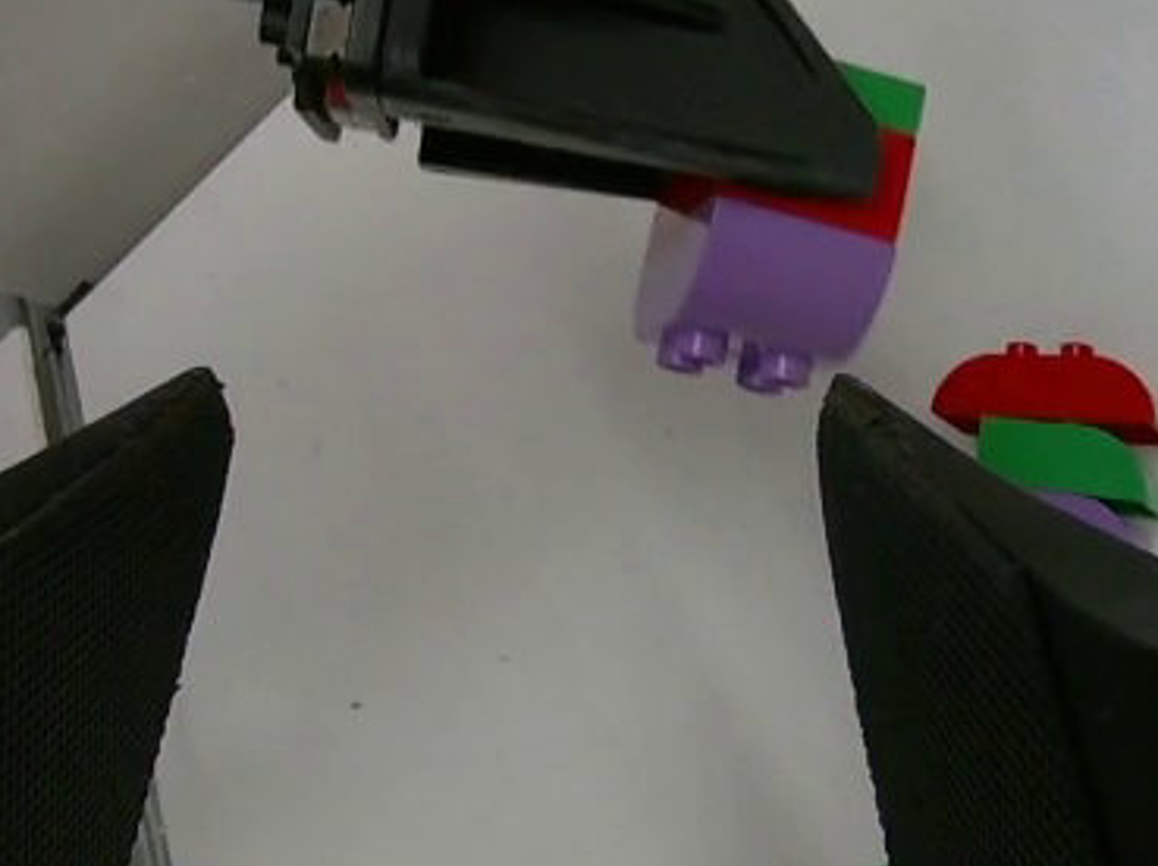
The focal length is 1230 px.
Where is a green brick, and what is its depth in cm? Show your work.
Pixel: (1034, 453)
Opposite edges: (981, 439), (1152, 480)
Size in pixels = √((1152 − 981)² + (480 − 439)²) = 176 px
Physical size ≈ 4.7 cm
Depth = focal length × physical size / size in pixels = 1230 × 4.7 / 176 = 32.8 cm
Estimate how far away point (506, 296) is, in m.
0.527
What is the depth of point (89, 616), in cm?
10.9
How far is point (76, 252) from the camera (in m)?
0.765
